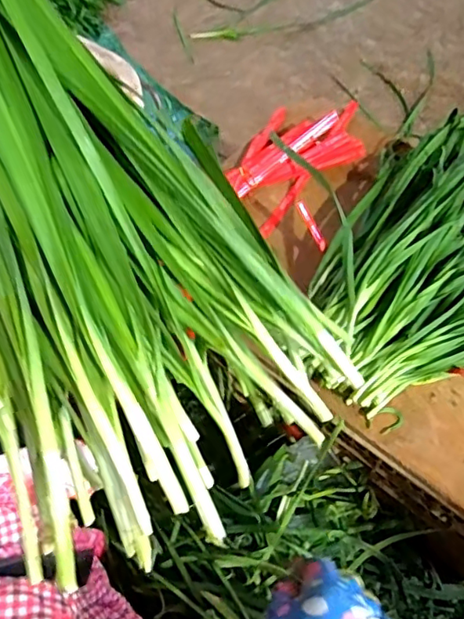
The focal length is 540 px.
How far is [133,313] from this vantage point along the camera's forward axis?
0.246 meters

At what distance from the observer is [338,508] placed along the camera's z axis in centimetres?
57.9

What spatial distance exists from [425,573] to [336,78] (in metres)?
1.010

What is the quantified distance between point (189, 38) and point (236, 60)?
0.128 metres

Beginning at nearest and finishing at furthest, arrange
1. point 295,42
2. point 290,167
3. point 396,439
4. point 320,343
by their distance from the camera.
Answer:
point 320,343 < point 396,439 < point 290,167 < point 295,42

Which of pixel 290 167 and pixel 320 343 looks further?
pixel 290 167

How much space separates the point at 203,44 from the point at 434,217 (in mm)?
911

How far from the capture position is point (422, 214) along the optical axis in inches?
22.08

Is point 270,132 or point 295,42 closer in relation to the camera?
point 270,132

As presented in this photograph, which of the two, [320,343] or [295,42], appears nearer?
[320,343]

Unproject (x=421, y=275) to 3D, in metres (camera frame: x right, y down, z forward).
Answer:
(0.197, -0.033, 0.547)

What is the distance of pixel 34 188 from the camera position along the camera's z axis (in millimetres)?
217

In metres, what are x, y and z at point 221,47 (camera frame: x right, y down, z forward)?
(-0.017, -0.576, 1.281)

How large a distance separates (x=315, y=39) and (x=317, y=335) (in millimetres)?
1169

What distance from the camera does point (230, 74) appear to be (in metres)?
1.232

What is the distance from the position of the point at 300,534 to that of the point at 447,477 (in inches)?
6.55

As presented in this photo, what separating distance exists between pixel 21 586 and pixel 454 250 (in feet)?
1.661

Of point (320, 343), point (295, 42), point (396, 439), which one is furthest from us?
point (295, 42)

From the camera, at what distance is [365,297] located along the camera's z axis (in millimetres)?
525

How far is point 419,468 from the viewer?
1.632 feet

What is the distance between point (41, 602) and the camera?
1.205 feet

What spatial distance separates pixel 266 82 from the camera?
4.013ft

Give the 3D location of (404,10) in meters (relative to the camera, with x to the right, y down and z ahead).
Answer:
(0.406, -0.684, 1.303)
